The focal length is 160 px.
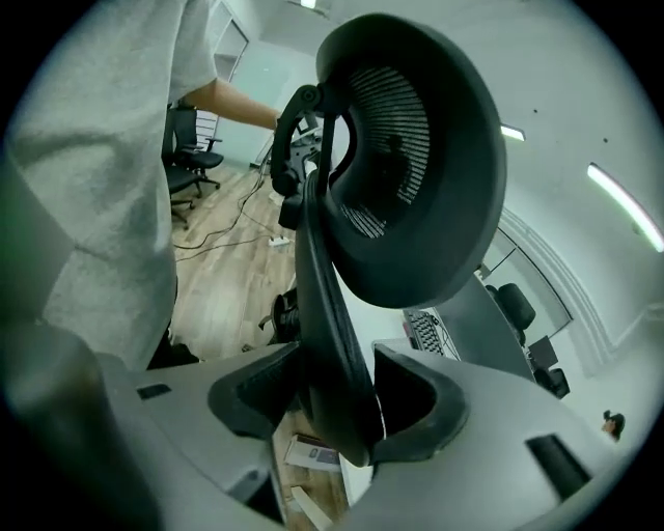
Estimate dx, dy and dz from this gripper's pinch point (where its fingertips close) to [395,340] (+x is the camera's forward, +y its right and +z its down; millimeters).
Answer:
(310, 190, 168)

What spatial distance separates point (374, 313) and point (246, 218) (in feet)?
5.824

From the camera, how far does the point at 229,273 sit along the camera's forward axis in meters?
1.121

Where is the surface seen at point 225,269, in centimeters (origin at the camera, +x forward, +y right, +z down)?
(112.3, -87.2, 3.0)

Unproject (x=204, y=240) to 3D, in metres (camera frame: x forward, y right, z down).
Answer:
(1.178, -1.165, -0.230)

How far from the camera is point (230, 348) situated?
799 millimetres

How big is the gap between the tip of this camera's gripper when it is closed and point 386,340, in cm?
37.2

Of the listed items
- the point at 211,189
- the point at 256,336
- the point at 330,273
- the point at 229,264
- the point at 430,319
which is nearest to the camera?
the point at 330,273

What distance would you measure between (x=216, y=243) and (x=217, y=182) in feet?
3.979

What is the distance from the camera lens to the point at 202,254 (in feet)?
3.559

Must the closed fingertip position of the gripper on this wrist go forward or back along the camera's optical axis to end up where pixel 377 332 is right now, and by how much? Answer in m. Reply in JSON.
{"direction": "forward", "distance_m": 0.326}

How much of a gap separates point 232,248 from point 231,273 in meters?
0.291

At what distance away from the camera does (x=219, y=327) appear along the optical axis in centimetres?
84.0

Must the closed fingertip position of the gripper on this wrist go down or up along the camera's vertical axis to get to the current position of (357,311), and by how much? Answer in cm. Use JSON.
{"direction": "down", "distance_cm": 8.7}

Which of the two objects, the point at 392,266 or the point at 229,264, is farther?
the point at 229,264

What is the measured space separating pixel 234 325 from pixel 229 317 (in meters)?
0.063

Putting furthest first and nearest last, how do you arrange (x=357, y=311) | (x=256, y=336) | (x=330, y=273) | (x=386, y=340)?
(x=256, y=336) > (x=357, y=311) > (x=386, y=340) > (x=330, y=273)

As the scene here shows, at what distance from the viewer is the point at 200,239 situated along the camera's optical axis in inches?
45.74

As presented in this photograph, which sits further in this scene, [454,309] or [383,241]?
[454,309]

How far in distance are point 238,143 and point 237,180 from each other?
0.901 meters

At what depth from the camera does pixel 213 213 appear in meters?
1.433

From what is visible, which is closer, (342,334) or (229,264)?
(342,334)

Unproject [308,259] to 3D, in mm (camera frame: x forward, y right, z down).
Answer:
(119, -19, -4)

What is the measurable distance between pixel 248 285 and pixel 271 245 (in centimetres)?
55.5

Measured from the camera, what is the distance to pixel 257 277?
1.233 metres

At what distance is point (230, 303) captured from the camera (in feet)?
3.216

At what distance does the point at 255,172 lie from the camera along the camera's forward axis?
2617 mm
